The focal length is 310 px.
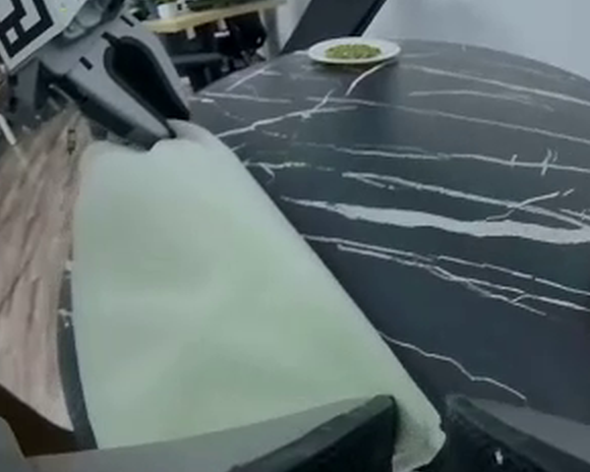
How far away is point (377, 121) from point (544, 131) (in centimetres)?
19.3

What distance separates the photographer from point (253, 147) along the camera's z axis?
1.039 feet

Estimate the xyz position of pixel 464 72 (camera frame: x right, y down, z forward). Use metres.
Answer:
(0.245, -0.267, 0.399)

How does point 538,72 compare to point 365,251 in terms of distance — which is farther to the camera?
point 538,72

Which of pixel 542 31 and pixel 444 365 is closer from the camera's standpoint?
pixel 444 365

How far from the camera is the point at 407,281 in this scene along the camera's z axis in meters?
0.172

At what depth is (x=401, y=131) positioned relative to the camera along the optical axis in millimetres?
291

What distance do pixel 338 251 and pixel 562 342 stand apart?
0.149 meters

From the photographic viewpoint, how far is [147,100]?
29.8 cm

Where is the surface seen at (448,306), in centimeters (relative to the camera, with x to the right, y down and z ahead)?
(8.4, 4.0, 15.4)

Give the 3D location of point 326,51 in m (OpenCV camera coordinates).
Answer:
(0.036, -0.322, 0.506)

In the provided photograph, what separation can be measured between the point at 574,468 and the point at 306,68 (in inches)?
21.49

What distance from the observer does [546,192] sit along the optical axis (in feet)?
0.637

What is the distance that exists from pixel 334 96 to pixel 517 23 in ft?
2.086

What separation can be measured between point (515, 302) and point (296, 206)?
0.555 ft

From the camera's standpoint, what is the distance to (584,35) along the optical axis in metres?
0.400

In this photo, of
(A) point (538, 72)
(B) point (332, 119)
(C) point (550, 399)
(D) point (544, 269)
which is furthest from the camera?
(A) point (538, 72)

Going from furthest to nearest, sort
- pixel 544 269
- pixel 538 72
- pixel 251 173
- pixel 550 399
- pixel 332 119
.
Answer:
1. pixel 538 72
2. pixel 332 119
3. pixel 251 173
4. pixel 544 269
5. pixel 550 399

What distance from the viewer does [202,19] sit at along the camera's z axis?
1.278 metres

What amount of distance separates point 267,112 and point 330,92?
0.087 metres

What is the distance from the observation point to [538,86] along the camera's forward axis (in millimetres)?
346

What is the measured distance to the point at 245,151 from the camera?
314 mm
